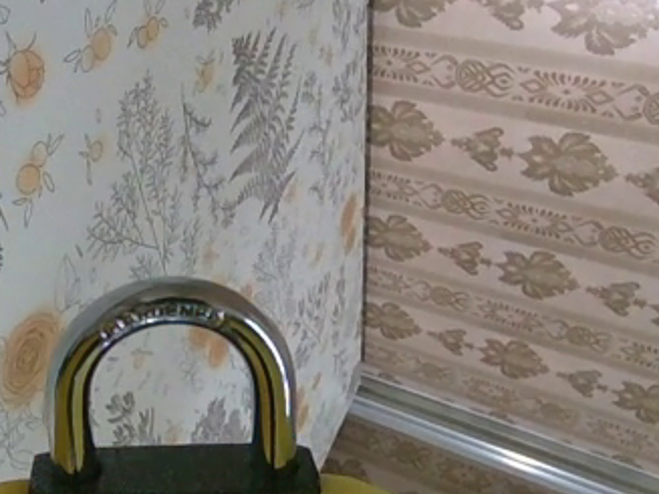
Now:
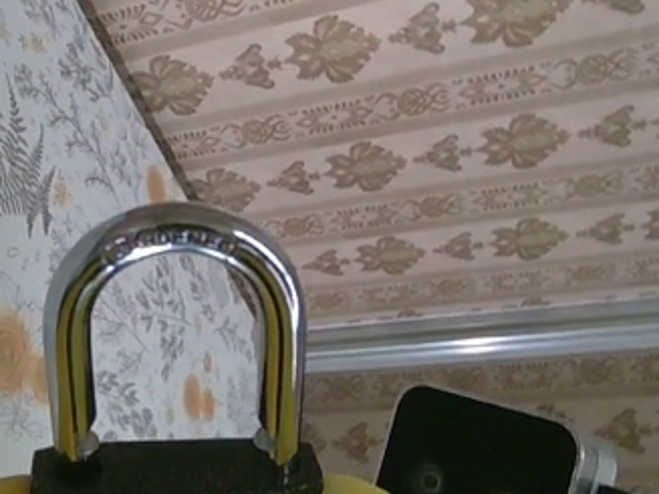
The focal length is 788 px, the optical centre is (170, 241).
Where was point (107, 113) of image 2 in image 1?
[346, 135]
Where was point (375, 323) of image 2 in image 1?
[465, 410]
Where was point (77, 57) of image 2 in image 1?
[348, 78]
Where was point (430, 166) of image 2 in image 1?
[598, 300]
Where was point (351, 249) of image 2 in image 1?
[481, 337]
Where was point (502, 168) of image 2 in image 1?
out of view
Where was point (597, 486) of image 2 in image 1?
moved
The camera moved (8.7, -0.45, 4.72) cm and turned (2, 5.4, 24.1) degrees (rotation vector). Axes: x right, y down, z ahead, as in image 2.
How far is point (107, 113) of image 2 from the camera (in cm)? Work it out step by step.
Match in image 1: (346, 135)
Lens distortion: small
Corrected for the turn = (346, 135) rotated by (-2, -5.4, -24.1) degrees = (219, 117)
Disparity in x = 219 - 107 = 112 px
Pixels from centre = 219 - 170 = 49 px
Depth = (focal length * move right - pixels from centre * move ahead) / disparity = (788 * 8.7 - 49 * 4.72) / 112 = (6855.6 - 231.28) / 112 = 6624.32 / 112 = 59.1 cm
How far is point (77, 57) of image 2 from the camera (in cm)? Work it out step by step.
Match in image 1: (348, 78)
Lens distortion: small
Corrected for the turn = (348, 78) rotated by (-2, -5.4, -24.1) degrees = (198, 66)
Disparity in x = 198 - 77 = 121 px
Pixels from centre = 198 - 170 = 28 px
Depth = (focal length * move right - pixels from centre * move ahead) / disparity = (788 * 8.7 - 28 * 4.72) / 121 = (6855.6 - 132.16) / 121 = 6723.44 / 121 = 55.6 cm
